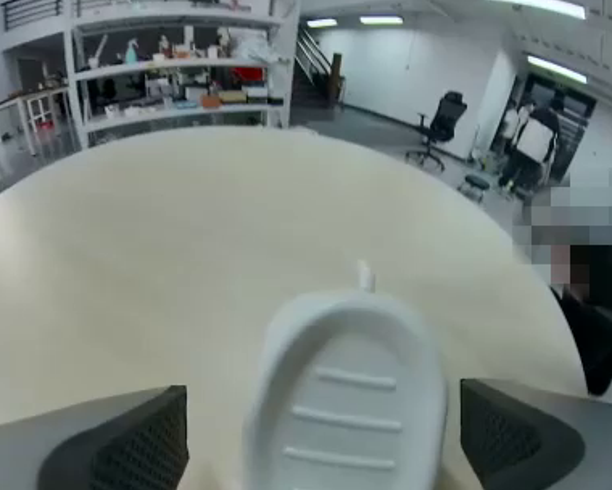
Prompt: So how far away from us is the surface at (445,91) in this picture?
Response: Approximately 396.0 cm.

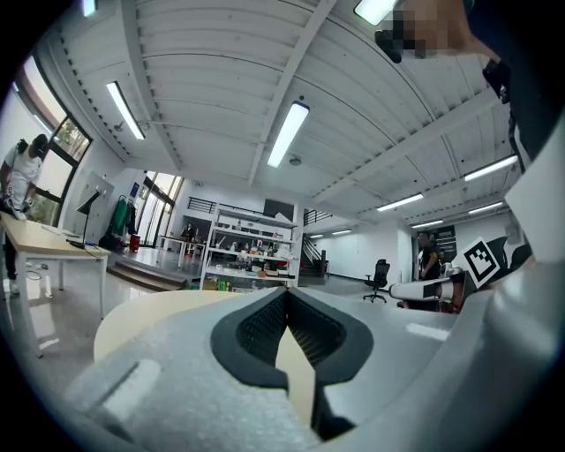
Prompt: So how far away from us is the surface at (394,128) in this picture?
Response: Approximately 129.0 cm.

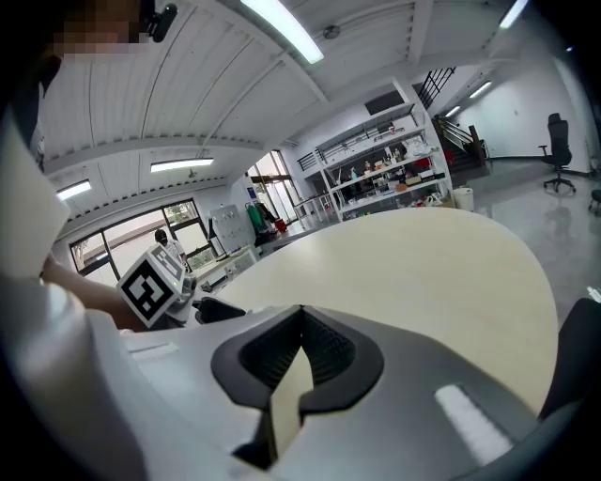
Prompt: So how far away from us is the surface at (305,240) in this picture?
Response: Approximately 83.0 cm.

